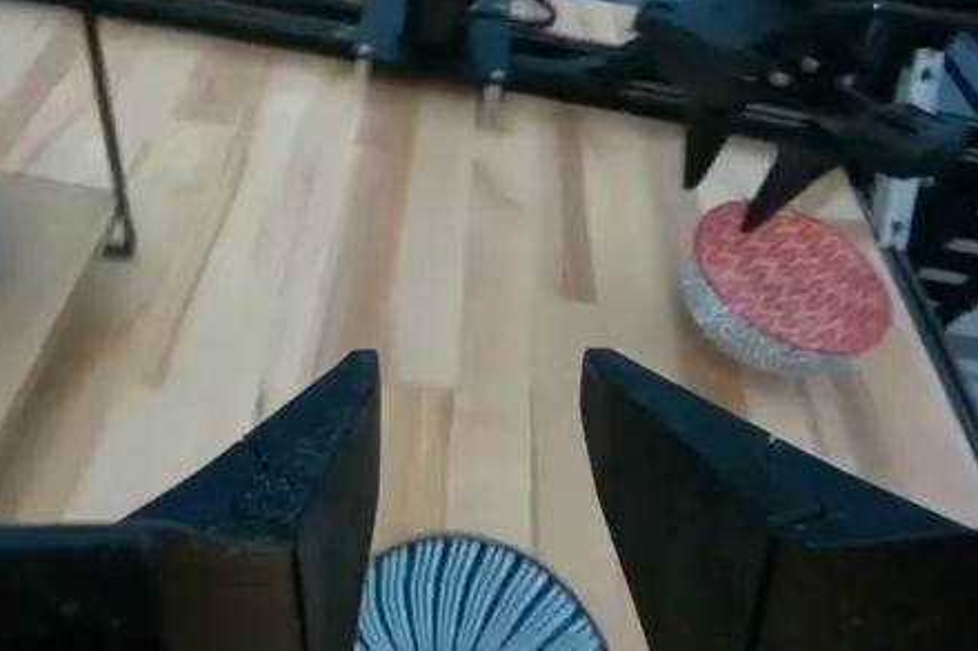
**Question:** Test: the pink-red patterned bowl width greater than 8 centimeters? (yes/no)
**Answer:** Yes.

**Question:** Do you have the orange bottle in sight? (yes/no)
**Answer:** No.

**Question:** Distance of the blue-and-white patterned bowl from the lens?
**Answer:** It's 29.3 centimeters away.

